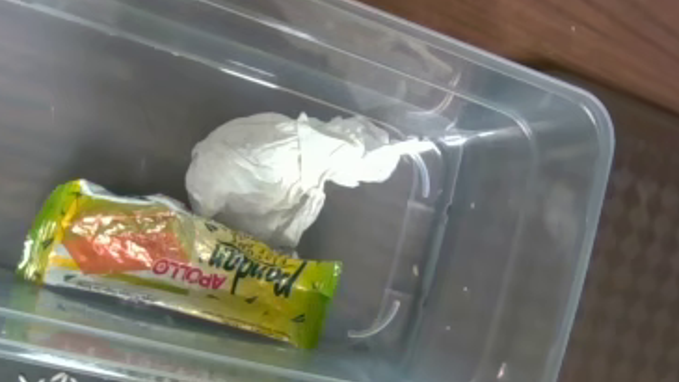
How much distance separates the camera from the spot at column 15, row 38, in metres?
0.256 metres
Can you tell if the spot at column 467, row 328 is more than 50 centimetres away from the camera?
No
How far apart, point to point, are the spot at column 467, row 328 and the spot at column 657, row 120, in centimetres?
19.6 centimetres
